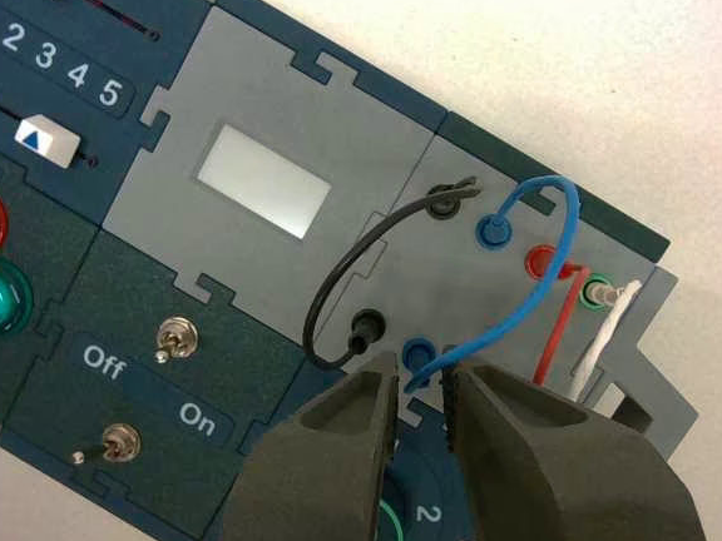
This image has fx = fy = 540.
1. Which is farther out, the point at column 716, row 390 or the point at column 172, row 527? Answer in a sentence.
Given the point at column 716, row 390 and the point at column 172, row 527, the farther one from the lens is the point at column 716, row 390.
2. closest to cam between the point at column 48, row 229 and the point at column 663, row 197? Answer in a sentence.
Of the point at column 48, row 229 and the point at column 663, row 197, the one in front from the camera's view is the point at column 48, row 229.
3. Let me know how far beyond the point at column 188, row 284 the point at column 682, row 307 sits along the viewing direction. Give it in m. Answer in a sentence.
Depth-wise, the point at column 682, row 307 exceeds the point at column 188, row 284 by 0.059 meters.
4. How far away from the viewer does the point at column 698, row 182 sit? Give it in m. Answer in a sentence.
The point at column 698, row 182 appears at a camera distance of 0.270 meters.
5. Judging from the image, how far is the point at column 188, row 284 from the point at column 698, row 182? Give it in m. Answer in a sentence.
The straight-line distance between the point at column 188, row 284 and the point at column 698, row 182 is 0.258 meters.
